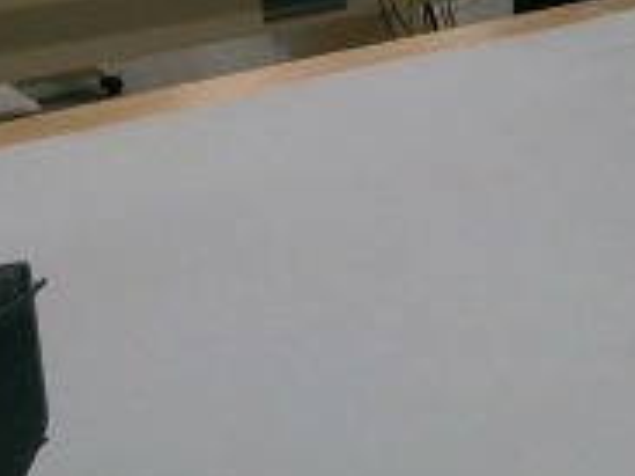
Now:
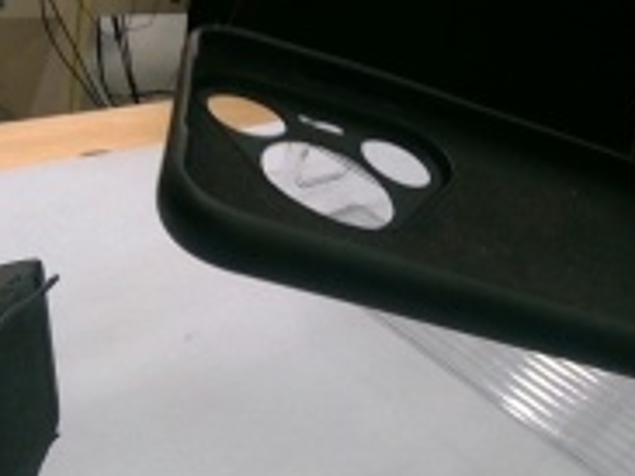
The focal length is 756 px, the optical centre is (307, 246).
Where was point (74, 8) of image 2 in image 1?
out of view
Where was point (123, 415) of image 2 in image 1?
[597, 177]
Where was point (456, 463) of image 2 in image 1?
out of view
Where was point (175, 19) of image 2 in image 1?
out of view
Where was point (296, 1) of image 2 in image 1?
out of view
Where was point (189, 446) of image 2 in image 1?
out of view
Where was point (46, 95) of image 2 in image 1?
hidden
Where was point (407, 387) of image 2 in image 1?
out of view
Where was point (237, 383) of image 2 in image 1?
out of view
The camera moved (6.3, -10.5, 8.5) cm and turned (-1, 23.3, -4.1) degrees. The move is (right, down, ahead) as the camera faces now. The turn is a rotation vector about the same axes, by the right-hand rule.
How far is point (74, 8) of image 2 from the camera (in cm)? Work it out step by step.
Same point in image 1: out of view, so can't triangulate
Depth ≈ 161.5 cm
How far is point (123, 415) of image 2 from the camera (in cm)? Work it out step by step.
Same point in image 1: (597, 177)
Lens distortion: small
Corrected for the turn = (597, 177) rotated by (1, -23.3, 4.1) degrees = (281, 177)
Parallax in y = 177 - 415 = -238 px
Pixels from centre = 177 - 246 = -69 px
Depth = (focal length * move down - pixels from centre * move ahead) / parallax = (756 * (-10.5) - (-69) * 8.5) / (-238) = (-7938 - (-586.5)) / (-238) = -7351.5 / (-238) = 30.9 cm
